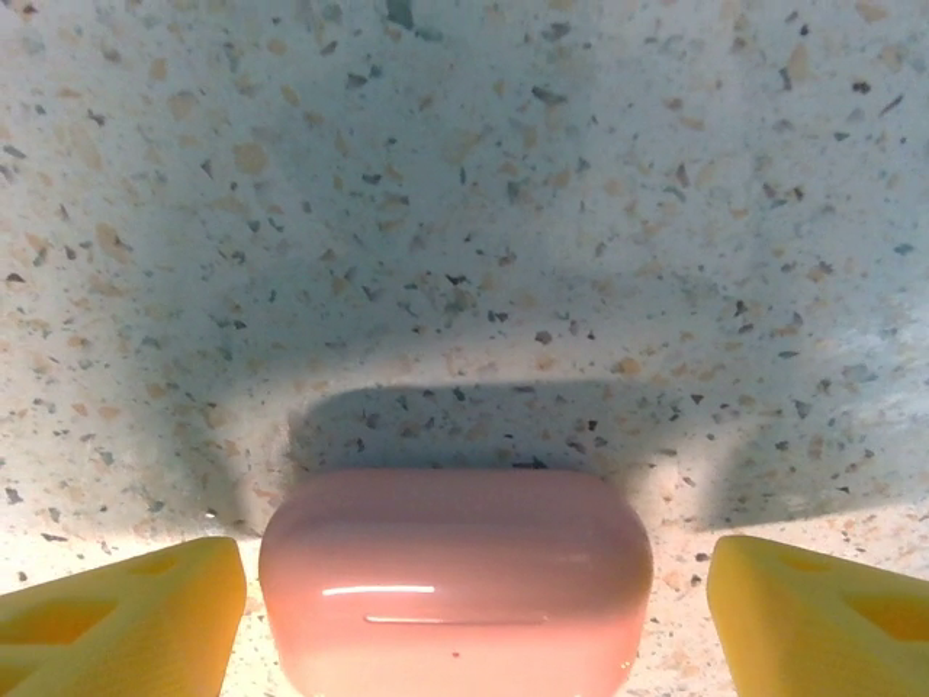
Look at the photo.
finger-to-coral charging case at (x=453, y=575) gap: 1.5 cm
